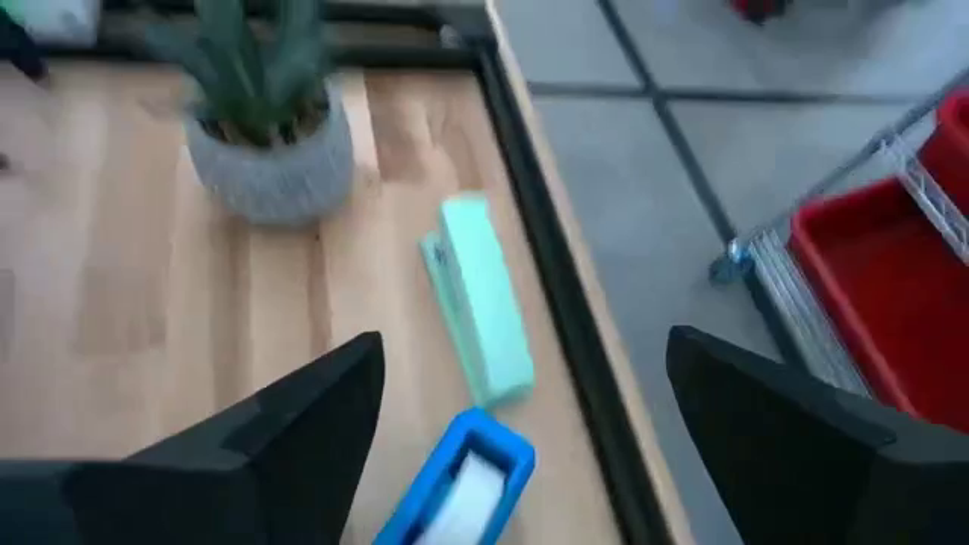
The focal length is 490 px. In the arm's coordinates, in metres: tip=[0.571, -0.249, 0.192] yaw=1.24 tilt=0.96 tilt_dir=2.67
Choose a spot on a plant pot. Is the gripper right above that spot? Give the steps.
Plant pot: at (271, 164)
Where the gripper would land: (442, 480)
Offset right in the image ≈ -0.111 m
Offset up in the image ≈ 0.164 m
Image right, in the arm's axes = (cos(yaw), sin(yaw)) = (cos(1.24), sin(1.24)) = (0.325, 0.946)
Image up, in the arm's axes = (-sin(yaw), cos(yaw)) = (-0.946, 0.325)
Move = offset right * image right + offset up * image up = -0.111 * (0.325, 0.946) + 0.164 * (-0.946, 0.325) = (-0.191, -0.052) m
Target = tip + move = (0.571, -0.249) + (-0.191, -0.052) = (0.380, -0.301) m
Length of the move = sqrt((-0.191)^2 + (-0.052)^2) = 0.198 m
Lined up (within 0.02 m)? 0.198 >= 0.02, so no
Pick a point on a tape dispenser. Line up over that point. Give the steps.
Tape dispenser: at (453, 483)
Where the gripper would land: (442, 480)
Offset right in the image ≈ 0.005 m
Offset up in the image ≈ 0.000 m
Image right, in the arm's axes = (cos(yaw), sin(yaw)) = (cos(1.24), sin(1.24)) = (0.325, 0.946)
Image up, in the arm's axes = (-sin(yaw), cos(yaw)) = (-0.946, 0.325)
Move = offset right * image right + offset up * image up = 0.005 * (0.325, 0.946) + 0.000 * (-0.946, 0.325) = (0.002, 0.005) m
Target = tip + move = (0.571, -0.249) + (0.002, 0.005) = (0.573, -0.244) m
Length of the move = sqrt(0.002^2 + 0.005^2) = 0.005 m
Lined up to begin with (within 0.02 m)? 0.005 < 0.02, so yes
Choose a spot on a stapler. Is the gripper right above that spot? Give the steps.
Stapler: at (485, 317)
Where the gripper would land: (442, 480)
Offset right in the image ≈ 0.020 m
Offset up in the image ≈ 0.089 m
Image right, in the arm's axes = (cos(yaw), sin(yaw)) = (cos(1.24), sin(1.24)) = (0.325, 0.946)
Image up, in the arm's axes = (-sin(yaw), cos(yaw)) = (-0.946, 0.325)
Move = offset right * image right + offset up * image up = 0.020 * (0.325, 0.946) + 0.089 * (-0.946, 0.325) = (-0.078, 0.048) m
Target = tip + move = (0.571, -0.249) + (-0.078, 0.048) = (0.493, -0.201) m
Length of the move = sqrt((-0.078)^2 + 0.048^2) = 0.092 m
Lined up (within 0.02 m)? 0.092 >= 0.02, so no
